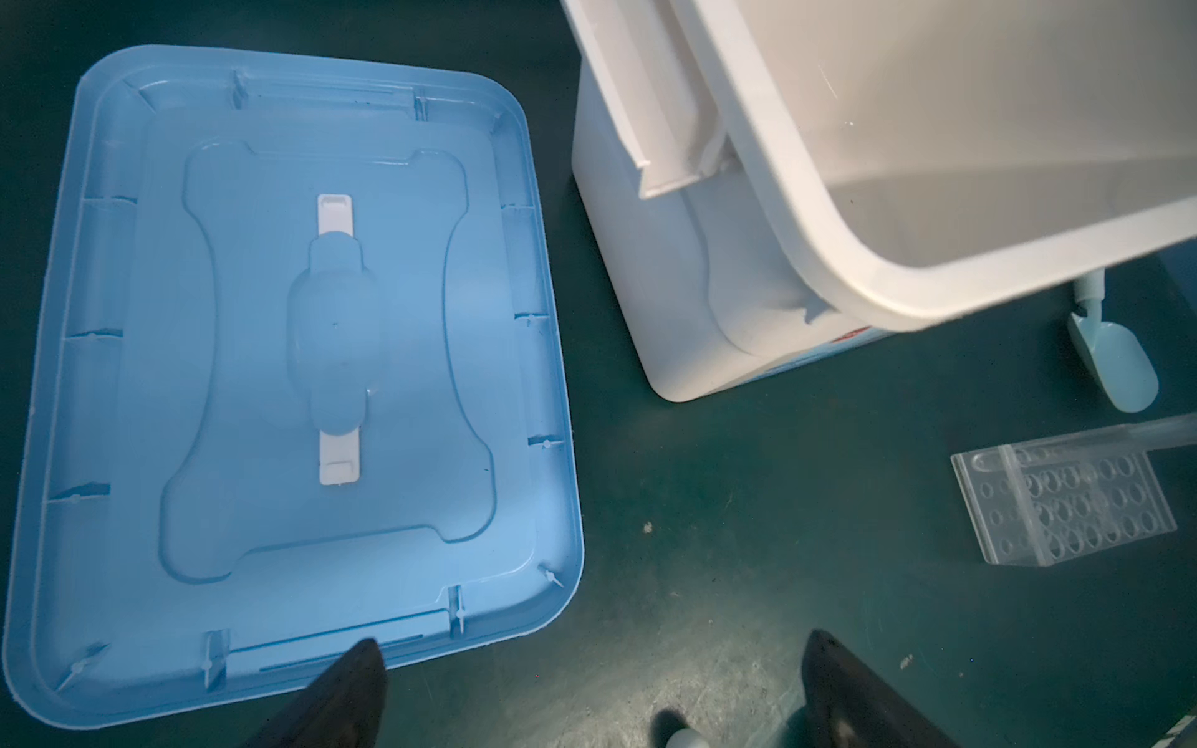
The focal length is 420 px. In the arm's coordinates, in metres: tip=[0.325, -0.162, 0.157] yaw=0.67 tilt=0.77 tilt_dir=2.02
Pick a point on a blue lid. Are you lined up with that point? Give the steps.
Blue lid: at (291, 355)
Going straight down, the gripper lands at: (531, 591)
Gap right in the image ≈ -0.130 m
Gap up in the image ≈ 0.112 m
Image right, in the arm's axes = (cos(yaw), sin(yaw)) = (cos(0.67), sin(0.67)) = (0.784, 0.621)
Image up, in the arm's axes = (-sin(yaw), cos(yaw)) = (-0.621, 0.784)
Move = gap right × image right + gap up × image up = -0.130 × (0.784, 0.621) + 0.112 × (-0.621, 0.784) = (-0.171, 0.007) m
New position = tip + move = (0.325, -0.162) + (-0.171, 0.007) = (0.154, -0.155) m
Distance to move = √((-0.171)² + 0.007²) = 0.171 m
Lined up (within 0.02 m)? 0.171 ≥ 0.02, so no
